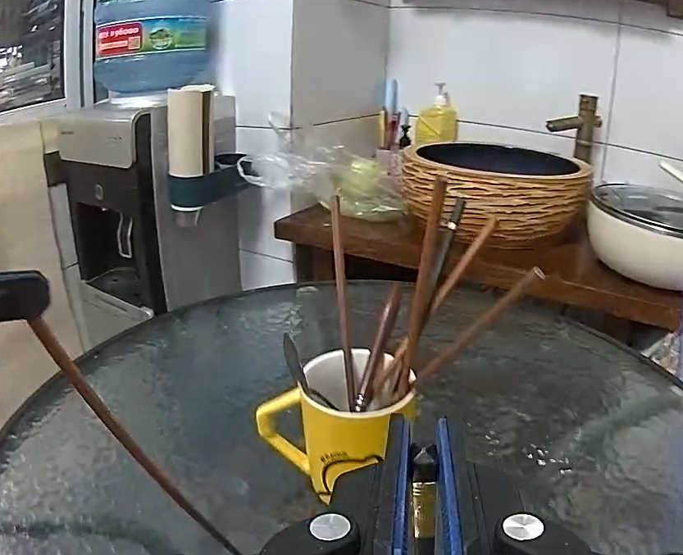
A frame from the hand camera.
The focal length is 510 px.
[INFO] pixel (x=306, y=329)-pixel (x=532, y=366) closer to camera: pixel (x=532, y=366)
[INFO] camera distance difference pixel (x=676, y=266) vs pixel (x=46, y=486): 28.1 cm
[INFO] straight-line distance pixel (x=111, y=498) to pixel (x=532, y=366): 46.5 cm
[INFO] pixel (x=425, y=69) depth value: 123.1 cm
